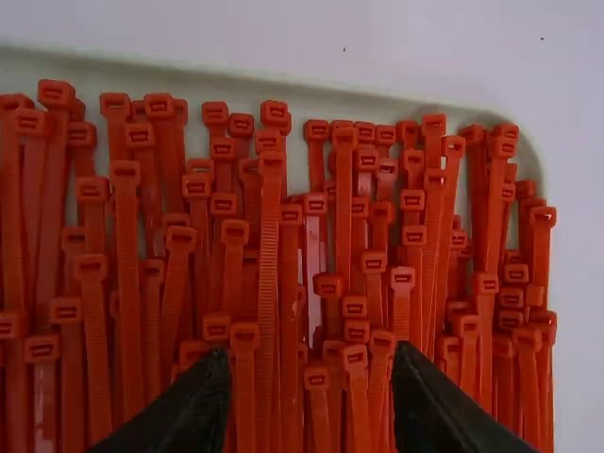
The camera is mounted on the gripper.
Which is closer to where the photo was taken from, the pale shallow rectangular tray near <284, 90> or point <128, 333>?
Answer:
point <128, 333>
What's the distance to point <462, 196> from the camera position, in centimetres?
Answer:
15.9 centimetres
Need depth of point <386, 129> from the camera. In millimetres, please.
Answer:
151 millimetres
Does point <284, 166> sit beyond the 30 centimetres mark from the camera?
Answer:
no
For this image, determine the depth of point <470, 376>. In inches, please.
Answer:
5.5 inches
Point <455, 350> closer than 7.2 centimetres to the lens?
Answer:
no
